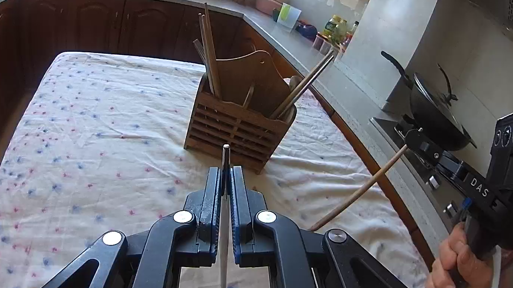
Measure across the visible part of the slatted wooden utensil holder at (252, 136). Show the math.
Physical span ≈ 14.3 cm
Opposite edges: (192, 110), (280, 141)
Span in the image = √((280 − 192)² + (141 − 110)²) = 93 px
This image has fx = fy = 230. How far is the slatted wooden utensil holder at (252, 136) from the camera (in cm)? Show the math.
Distance = focal length × physical span ÷ span in the image = 230 × 14.3 ÷ 93 = 35.4 cm
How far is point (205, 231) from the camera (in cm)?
7.8
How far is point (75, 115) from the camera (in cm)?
35.2
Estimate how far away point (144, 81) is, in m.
0.505
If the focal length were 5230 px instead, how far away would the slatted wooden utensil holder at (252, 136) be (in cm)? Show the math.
Distance = focal length × physical span ÷ span in the image = 5230 × 14.3 ÷ 93 = 804.2 cm
